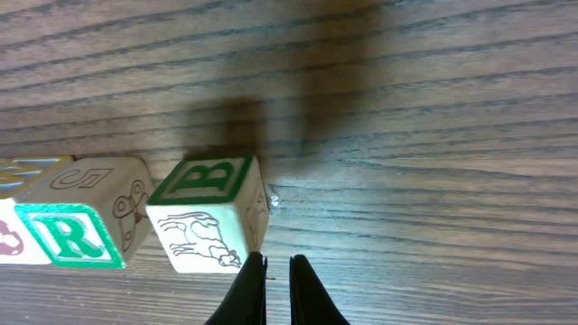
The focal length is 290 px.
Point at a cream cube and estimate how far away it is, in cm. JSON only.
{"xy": [208, 210], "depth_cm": 8.9}
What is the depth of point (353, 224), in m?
0.122
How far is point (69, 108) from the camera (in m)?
0.109
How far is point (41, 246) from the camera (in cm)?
10.3
